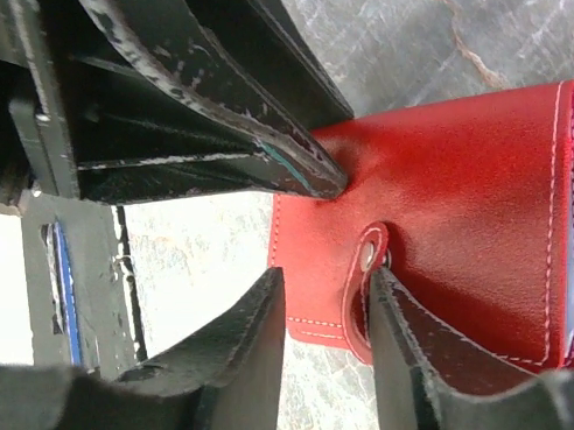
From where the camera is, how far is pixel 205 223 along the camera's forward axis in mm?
236

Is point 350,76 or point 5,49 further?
point 350,76

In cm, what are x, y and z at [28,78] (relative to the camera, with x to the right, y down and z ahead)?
(-5.1, -2.7, 10.5)

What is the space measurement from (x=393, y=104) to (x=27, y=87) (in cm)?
11.2

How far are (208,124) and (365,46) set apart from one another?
0.266 feet

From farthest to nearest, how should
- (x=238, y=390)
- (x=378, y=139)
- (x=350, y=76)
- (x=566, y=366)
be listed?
(x=350, y=76) → (x=378, y=139) → (x=566, y=366) → (x=238, y=390)

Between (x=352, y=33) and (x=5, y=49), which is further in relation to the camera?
(x=352, y=33)

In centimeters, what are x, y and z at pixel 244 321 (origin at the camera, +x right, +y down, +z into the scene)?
(-0.8, 2.1, 10.2)

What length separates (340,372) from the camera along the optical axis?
0.18 m

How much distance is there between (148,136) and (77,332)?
217 millimetres

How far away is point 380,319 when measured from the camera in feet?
0.37

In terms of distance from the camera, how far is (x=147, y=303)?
0.26m

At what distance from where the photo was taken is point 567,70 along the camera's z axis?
13.3cm

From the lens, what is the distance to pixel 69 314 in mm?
311

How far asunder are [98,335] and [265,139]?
0.706 ft

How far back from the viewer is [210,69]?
0.344 ft

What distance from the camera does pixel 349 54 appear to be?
187 millimetres

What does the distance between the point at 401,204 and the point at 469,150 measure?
25 mm

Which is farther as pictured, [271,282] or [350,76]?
[350,76]

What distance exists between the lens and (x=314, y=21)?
201 millimetres

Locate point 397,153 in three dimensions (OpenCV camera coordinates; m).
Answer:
(0.034, -0.019, 0.153)

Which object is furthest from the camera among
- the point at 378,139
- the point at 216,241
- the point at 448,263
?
the point at 216,241

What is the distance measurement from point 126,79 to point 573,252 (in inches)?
4.47
